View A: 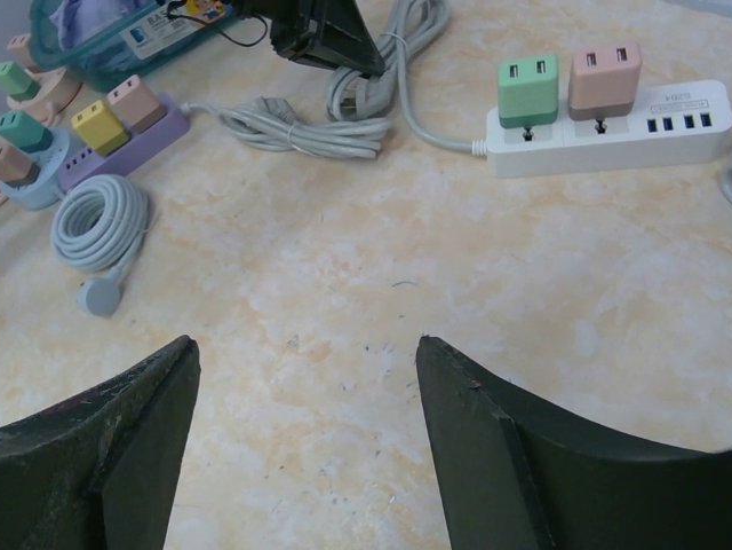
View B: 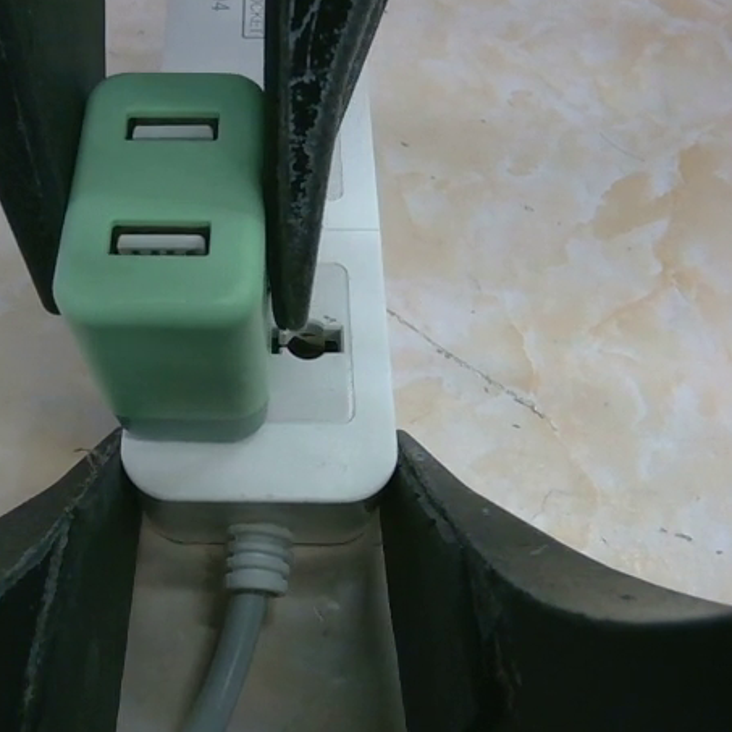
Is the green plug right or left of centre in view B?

left

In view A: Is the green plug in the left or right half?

right

